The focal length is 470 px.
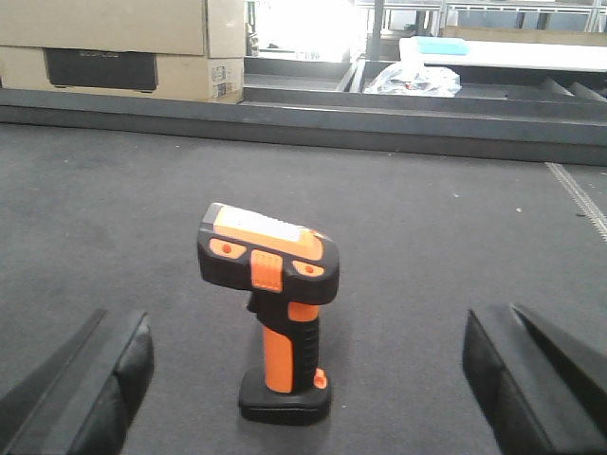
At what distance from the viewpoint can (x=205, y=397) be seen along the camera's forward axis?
41.9cm

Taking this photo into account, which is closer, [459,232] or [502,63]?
[459,232]

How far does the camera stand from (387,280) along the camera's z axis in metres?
0.57

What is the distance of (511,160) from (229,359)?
69.0cm

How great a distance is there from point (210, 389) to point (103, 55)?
0.80 metres

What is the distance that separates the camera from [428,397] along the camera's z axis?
0.42 meters

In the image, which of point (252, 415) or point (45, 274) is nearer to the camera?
point (252, 415)

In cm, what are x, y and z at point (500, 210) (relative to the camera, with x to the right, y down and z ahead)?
(30.4, -0.1, 73.0)

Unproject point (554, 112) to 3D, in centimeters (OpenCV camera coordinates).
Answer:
(57.5, -22.8, 108.6)

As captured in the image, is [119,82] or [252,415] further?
[119,82]

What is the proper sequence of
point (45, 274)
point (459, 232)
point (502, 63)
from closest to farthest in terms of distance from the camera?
point (45, 274) < point (459, 232) < point (502, 63)

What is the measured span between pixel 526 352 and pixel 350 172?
77.4 centimetres

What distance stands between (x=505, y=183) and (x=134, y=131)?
75.7 centimetres

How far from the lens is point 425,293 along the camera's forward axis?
21.64 inches

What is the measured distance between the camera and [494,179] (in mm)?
829

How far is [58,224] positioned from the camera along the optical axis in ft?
2.25

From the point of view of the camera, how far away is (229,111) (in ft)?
3.16

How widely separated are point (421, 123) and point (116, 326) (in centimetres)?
87.3

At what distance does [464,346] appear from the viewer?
108mm

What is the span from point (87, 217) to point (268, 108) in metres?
0.41

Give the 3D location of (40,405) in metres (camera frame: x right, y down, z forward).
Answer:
(-0.042, 0.031, 0.076)

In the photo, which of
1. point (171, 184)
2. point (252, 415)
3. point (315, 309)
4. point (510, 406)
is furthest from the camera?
point (171, 184)

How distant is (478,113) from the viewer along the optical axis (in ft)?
3.66
